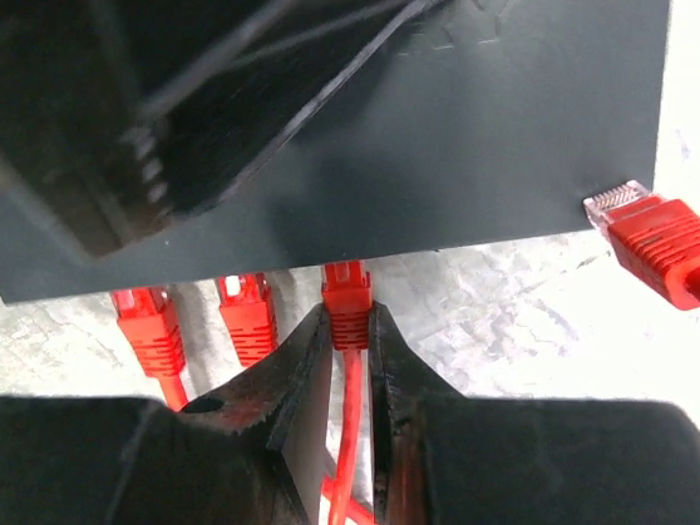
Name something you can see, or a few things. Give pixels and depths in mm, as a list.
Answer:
- loose red connector [659, 238]: 79 mm
- black box [458, 119]: 107 mm

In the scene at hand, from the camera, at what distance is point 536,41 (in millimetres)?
100

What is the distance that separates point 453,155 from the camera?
4.33 inches

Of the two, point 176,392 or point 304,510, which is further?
point 176,392

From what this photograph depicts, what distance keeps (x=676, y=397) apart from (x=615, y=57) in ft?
0.40

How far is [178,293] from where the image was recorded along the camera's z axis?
153 millimetres

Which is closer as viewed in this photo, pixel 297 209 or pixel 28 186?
pixel 28 186

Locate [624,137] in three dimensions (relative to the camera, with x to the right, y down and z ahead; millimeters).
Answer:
(60, -28, 105)

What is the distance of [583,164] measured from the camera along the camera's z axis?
0.11m

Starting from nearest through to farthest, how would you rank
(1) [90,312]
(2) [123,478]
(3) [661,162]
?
(2) [123,478]
(3) [661,162]
(1) [90,312]

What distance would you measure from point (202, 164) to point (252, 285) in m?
0.08

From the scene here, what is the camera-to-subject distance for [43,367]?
165mm

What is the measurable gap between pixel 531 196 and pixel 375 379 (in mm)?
56

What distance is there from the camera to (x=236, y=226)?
0.387 feet

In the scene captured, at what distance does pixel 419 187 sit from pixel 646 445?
87 millimetres

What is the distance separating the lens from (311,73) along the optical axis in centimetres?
6.7

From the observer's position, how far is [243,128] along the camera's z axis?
2.59 inches

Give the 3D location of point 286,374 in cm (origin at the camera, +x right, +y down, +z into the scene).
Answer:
(-1.2, 2.0, 9.1)
